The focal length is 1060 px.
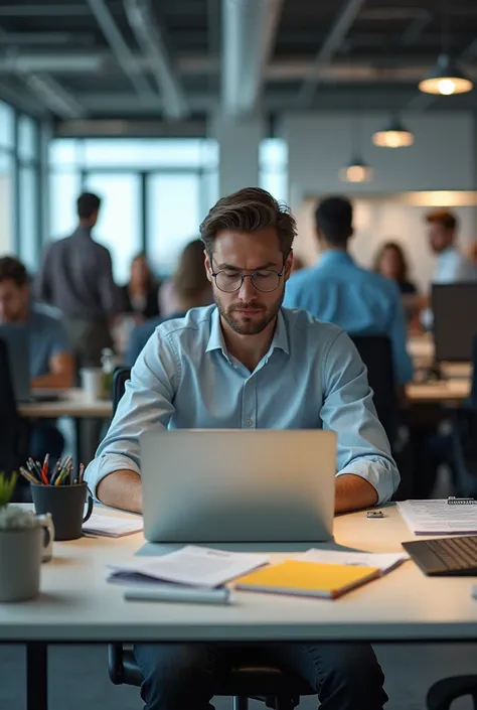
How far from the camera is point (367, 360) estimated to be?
12.9ft

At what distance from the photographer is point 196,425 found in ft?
7.58

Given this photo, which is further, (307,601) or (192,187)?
(192,187)

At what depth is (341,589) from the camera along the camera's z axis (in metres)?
1.52

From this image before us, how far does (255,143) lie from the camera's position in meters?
13.6

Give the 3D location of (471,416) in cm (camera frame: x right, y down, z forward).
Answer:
(93, 24, 421)

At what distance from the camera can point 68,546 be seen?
184 cm

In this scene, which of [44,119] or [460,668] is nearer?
[460,668]

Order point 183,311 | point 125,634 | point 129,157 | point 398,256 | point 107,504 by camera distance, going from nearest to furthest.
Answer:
point 125,634
point 107,504
point 183,311
point 398,256
point 129,157

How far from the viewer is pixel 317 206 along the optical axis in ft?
14.6

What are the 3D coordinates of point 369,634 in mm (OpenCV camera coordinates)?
(173, 368, 1396)

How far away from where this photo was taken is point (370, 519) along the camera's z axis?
6.72ft

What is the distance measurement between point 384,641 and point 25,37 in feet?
35.7

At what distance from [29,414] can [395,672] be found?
72.6 inches

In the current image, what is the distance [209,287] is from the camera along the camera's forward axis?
409 centimetres

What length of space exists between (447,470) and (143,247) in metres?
9.74

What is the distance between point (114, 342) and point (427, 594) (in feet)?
21.4

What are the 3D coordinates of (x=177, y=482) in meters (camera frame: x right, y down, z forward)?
(-0.10, 0.21, 1.71)

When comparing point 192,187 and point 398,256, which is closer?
point 398,256

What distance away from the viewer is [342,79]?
12.7 metres

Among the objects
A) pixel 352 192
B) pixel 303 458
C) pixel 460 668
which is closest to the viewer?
pixel 303 458

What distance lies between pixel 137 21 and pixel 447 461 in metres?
5.86

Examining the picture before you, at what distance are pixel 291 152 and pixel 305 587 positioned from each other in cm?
1205
